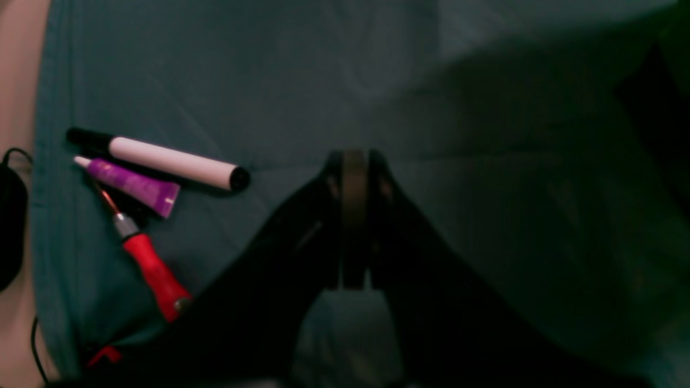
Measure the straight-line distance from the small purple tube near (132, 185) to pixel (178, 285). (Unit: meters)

0.078 m

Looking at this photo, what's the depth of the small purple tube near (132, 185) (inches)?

9.0 in

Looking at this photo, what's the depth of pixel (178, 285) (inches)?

8.9 in

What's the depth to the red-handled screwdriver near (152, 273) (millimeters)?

223 mm

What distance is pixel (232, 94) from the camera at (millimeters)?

228 mm

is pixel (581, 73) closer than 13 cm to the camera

no

